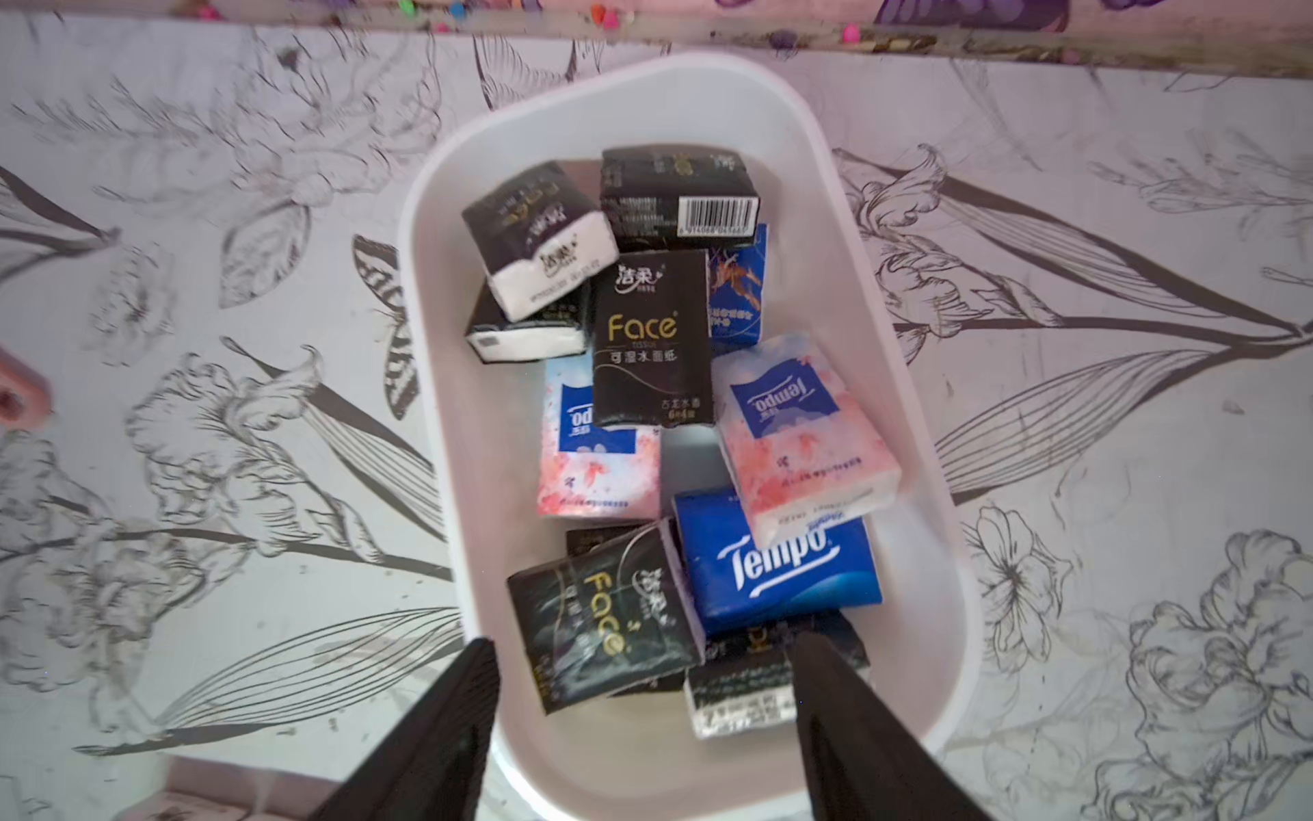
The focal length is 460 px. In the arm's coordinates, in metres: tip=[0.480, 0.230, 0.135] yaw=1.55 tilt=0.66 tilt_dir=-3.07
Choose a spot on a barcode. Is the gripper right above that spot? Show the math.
Barcode: at (714, 213)
Going straight down, the gripper lands at: (661, 594)
Offset right in the image: about 0.022 m
Offset up in the image: about 0.134 m
Image right, in the arm's axes = (cos(yaw), sin(yaw)) = (cos(1.55), sin(1.55)) = (0.021, 1.000)
Image up, in the arm's axes = (-sin(yaw), cos(yaw)) = (-1.000, 0.021)
Move = offset right * image right + offset up * image up = 0.022 * (0.021, 1.000) + 0.134 * (-1.000, 0.021) = (-0.134, 0.025) m
Goal = tip + move = (0.480, 0.230) + (-0.134, 0.025) = (0.346, 0.255) m
Distance to move = sqrt((-0.134)^2 + 0.025^2) = 0.136 m
Lined up (within 0.02 m)? 0.136 >= 0.02, so no
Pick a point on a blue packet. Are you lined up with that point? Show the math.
Blue packet: at (775, 568)
Going straight down, the gripper lands at: (661, 594)
Offset right in the image: about 0.045 m
Offset up in the image: about 0.007 m
Image right, in the arm's axes = (cos(yaw), sin(yaw)) = (cos(1.55), sin(1.55)) = (0.021, 1.000)
Image up, in the arm's axes = (-sin(yaw), cos(yaw)) = (-1.000, 0.021)
Move = offset right * image right + offset up * image up = 0.045 * (0.021, 1.000) + 0.007 * (-1.000, 0.021) = (-0.006, 0.045) m
Goal = tip + move = (0.480, 0.230) + (-0.006, 0.045) = (0.474, 0.275) m
Distance to move = sqrt((-0.006)^2 + 0.045^2) = 0.045 m
Lined up (within 0.02 m)? 0.045 >= 0.02, so no
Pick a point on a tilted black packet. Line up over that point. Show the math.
Tilted black packet: at (604, 617)
Going straight down, the gripper lands at: (661, 594)
Offset right in the image: about -0.021 m
Offset up in the image: about -0.008 m
Image right, in the arm's axes = (cos(yaw), sin(yaw)) = (cos(1.55), sin(1.55)) = (0.021, 1.000)
Image up, in the arm's axes = (-sin(yaw), cos(yaw)) = (-1.000, 0.021)
Move = offset right * image right + offset up * image up = -0.021 * (0.021, 1.000) + (-0.008) * (-1.000, 0.021) = (0.008, -0.021) m
Goal = tip + move = (0.480, 0.230) + (0.008, -0.021) = (0.488, 0.209) m
Distance to move = sqrt(0.008^2 + (-0.021)^2) = 0.022 m
Already lined up (within 0.02 m)? 0.022 >= 0.02, so no
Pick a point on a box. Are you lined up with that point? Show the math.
Box: at (463, 427)
Going straight down, the gripper lands at: (661, 594)
Offset right in the image: about -0.075 m
Offset up in the image: about 0.055 m
Image right, in the arm's axes = (cos(yaw), sin(yaw)) = (cos(1.55), sin(1.55)) = (0.021, 1.000)
Image up, in the arm's axes = (-sin(yaw), cos(yaw)) = (-1.000, 0.021)
Move = offset right * image right + offset up * image up = -0.075 * (0.021, 1.000) + 0.055 * (-1.000, 0.021) = (-0.057, -0.074) m
Goal = tip + move = (0.480, 0.230) + (-0.057, -0.074) = (0.423, 0.156) m
Distance to move = sqrt((-0.057)^2 + (-0.074)^2) = 0.093 m
Lined up (within 0.02 m)? 0.093 >= 0.02, so no
